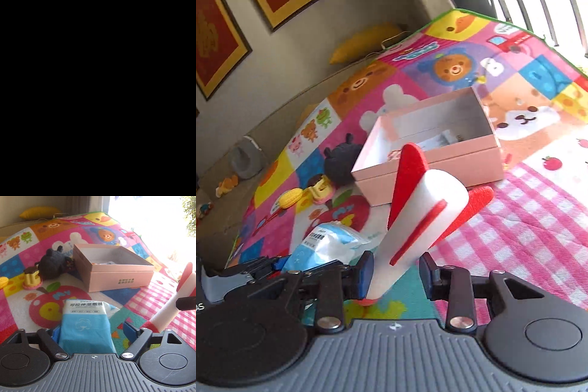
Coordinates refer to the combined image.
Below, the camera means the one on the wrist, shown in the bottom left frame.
The distance between the lens and the cartoon play mat located at (18, 310) is 0.182m.
From where the picture was taken, the surface at (99, 311) is about 0.137m away.
The straight-line distance between the blue-and-white packet located at (85, 324) and the open pink box located at (118, 275) is 0.163m.
